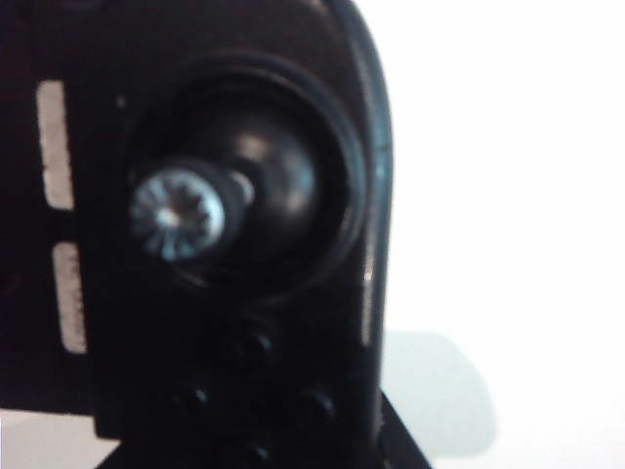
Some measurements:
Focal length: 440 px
Input: how much farther is the surface at (42,449) compared to the surface at (448,34)
Give it in cm.
Output: The surface at (42,449) is farther by 4.3 cm.
Input: Please compare the surface at (476,439) and the surface at (379,315) and say which is nearer to the camera.
Output: Should be the surface at (379,315).
Input: Is the surface at (297,116) in excess of 10 cm from the lens?
Output: no
Input: In this picture, how far from the camera is the surface at (148,359) in cm?
Output: Depth: 7.1 cm.
Input: How far is the surface at (336,165) from where the picture was taken in cm?
Output: Close to 6.2 cm.
Input: What is the Euclidean distance between the surface at (148,359) and the surface at (448,34) in cm?
Output: Roughly 8.0 cm in a straight line.
